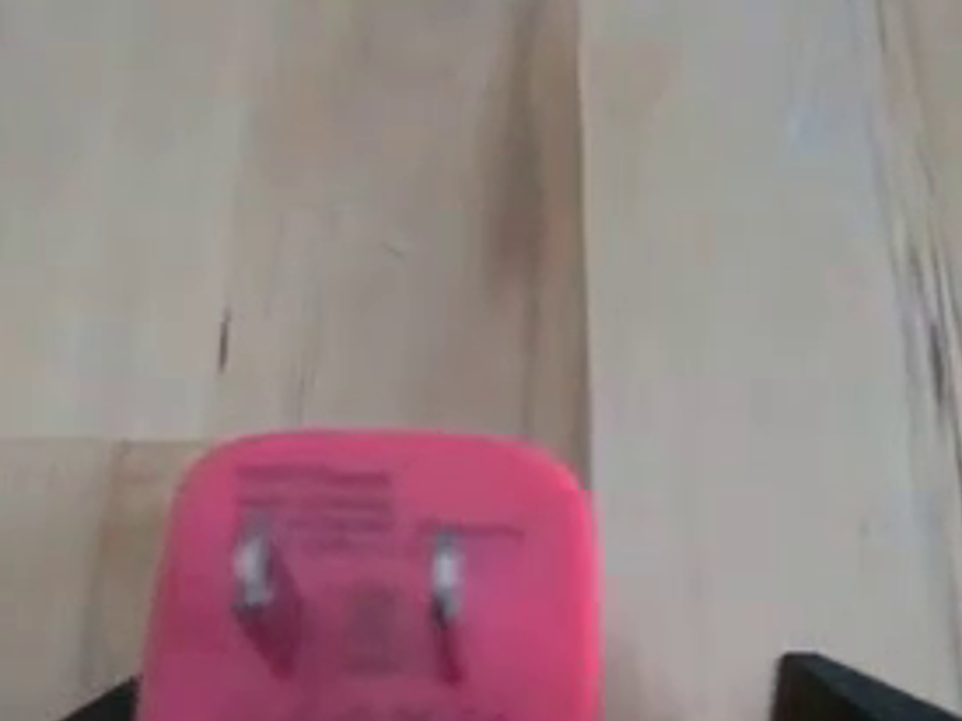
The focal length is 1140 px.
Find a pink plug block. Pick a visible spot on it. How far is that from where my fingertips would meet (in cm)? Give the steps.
Where the fingertips would meet: at (515, 696), depth ≈ 10.9 cm
Pink plug block: at (369, 673), depth ≈ 8.3 cm
Ahead = object depth − fingertip depth = 8.3 − 10.9 = -2.6 cm
Right of the fingertips ≈ -1.3 cm
Down from the fingertips ≈ -0.6 cm
Total distance = √(ahead² + right² + down²) = √((-2.6)² + (-1.3)² + (-0.6)²) = 3.0 cm
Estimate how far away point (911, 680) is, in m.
0.119
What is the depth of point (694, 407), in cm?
13.2
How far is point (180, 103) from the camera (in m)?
0.153
